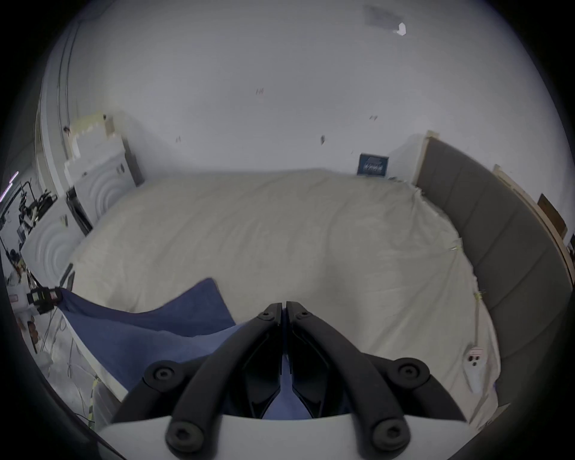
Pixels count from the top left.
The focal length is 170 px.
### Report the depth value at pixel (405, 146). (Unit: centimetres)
74.5 centimetres

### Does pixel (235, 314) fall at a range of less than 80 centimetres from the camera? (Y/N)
Y

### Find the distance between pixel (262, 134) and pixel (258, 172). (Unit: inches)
9.6 inches

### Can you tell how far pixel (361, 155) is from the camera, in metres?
0.851 metres

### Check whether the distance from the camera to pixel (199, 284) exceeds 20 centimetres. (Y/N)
Y

